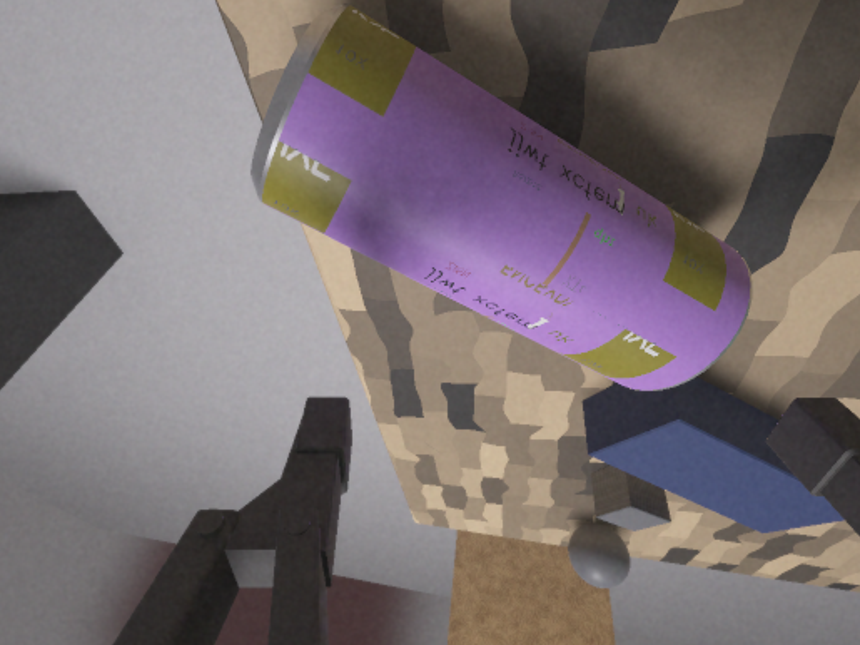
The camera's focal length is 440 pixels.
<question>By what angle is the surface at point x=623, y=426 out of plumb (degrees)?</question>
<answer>0°</answer>
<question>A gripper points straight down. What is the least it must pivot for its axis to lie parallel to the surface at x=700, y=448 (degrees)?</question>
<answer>90°</answer>
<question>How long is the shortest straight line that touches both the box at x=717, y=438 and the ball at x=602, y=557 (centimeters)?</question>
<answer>10.7 centimeters</answer>
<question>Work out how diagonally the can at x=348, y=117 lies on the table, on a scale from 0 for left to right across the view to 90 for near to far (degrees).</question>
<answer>30°</answer>
